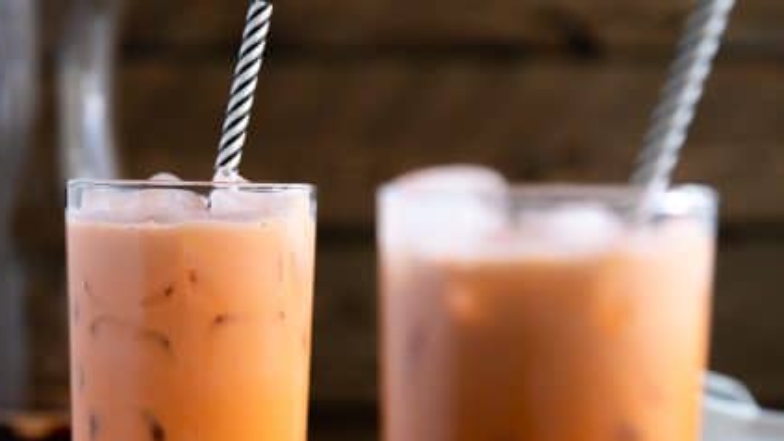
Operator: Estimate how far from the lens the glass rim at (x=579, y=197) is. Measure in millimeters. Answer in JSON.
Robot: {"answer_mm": 551}
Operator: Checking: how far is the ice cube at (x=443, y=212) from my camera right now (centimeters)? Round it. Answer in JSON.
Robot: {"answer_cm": 56}
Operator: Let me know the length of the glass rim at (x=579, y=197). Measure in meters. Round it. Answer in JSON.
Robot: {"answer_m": 0.07}
